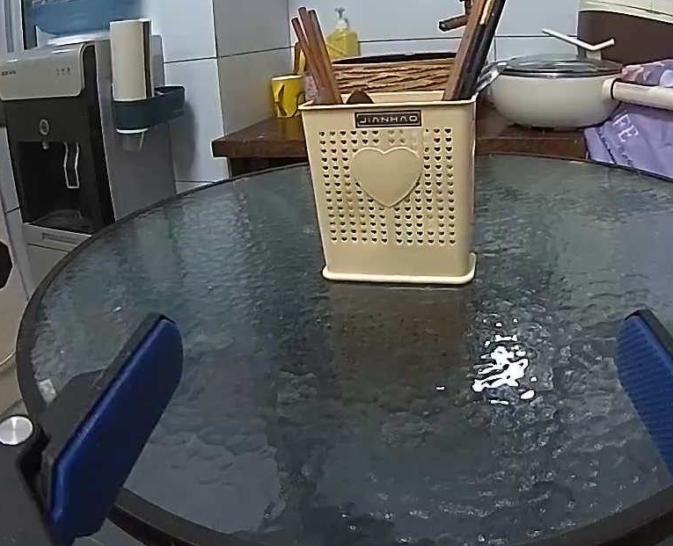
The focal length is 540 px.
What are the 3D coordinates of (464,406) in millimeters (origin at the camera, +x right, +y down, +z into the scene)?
(74, 83, 315)

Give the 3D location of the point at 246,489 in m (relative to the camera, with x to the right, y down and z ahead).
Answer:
(-0.049, 0.116, 0.269)

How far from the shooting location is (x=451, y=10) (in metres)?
1.298

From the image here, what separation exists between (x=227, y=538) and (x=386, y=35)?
1401mm

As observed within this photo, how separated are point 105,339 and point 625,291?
16.86 inches

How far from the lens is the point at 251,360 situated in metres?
0.384

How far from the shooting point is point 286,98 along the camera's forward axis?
1.370m

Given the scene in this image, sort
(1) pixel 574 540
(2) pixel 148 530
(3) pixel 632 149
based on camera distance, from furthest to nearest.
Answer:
(3) pixel 632 149
(2) pixel 148 530
(1) pixel 574 540

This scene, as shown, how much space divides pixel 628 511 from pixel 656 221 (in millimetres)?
417

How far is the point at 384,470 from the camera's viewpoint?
0.902 ft

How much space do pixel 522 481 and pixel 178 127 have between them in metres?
1.213

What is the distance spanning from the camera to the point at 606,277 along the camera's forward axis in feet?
1.412

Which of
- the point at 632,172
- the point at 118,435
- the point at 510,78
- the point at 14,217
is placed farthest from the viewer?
the point at 14,217

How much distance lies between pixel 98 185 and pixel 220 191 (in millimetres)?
451

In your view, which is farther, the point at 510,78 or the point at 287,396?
the point at 510,78

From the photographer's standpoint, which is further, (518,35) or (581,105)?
(518,35)

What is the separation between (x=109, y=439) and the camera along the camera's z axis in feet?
0.299

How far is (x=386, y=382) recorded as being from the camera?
0.346 metres

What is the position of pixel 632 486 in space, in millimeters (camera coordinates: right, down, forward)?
(142, 116, 229)

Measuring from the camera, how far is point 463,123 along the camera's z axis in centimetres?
39.3

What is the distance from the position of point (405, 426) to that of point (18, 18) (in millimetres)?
1386

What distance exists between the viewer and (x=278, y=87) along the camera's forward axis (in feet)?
4.459

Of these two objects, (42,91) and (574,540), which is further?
(42,91)
